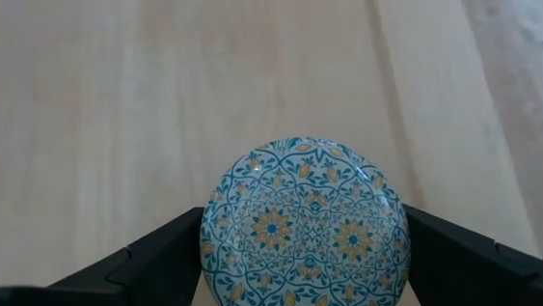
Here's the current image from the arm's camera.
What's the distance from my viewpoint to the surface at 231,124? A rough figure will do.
140 millimeters
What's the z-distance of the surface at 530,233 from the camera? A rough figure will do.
128 millimeters
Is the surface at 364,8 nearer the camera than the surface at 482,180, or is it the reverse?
The surface at 482,180
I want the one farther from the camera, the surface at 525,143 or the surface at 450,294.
The surface at 525,143
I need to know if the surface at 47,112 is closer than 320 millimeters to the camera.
Yes
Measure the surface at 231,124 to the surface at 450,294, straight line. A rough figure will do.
101 millimeters
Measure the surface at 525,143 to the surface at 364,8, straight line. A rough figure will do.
96 millimeters
